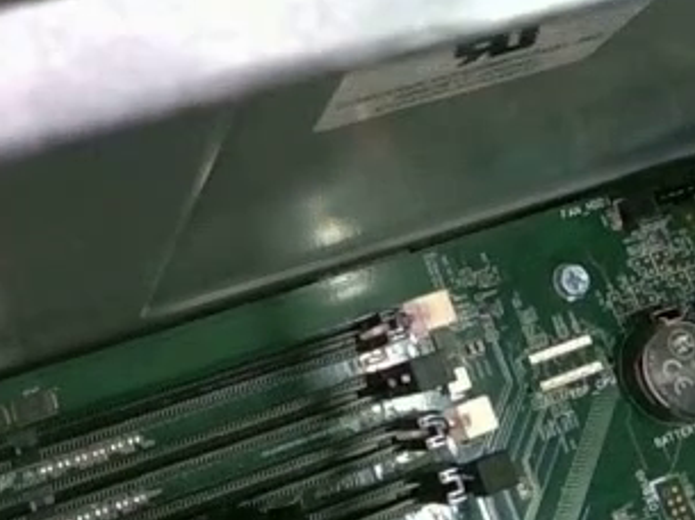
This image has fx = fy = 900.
For this image, determine the depth of the surface at (641, 245). [cm] Leave out the unit. -> 21.1
Say how far the surface at (550, 240) is from the surface at (415, 92). [cm] Leave out the unit. -> 12.3
What distance separates the surface at (550, 240) from the camera, in cm? Leave out the unit. -> 20.4
Give me the range from the camera to the surface at (415, 92). [cm] Leave out the unit. -> 8.7
Looking at this photo, what's the depth of the surface at (308, 128), in cm? Leave out the unit. -> 8.7
What's the range from the camera to the surface at (21, 411), in cm? Leave out the unit. -> 16.4
Tell me the distance between the surface at (431, 400) and the surface at (424, 329). [cm] Leave out the unit. -> 1.5
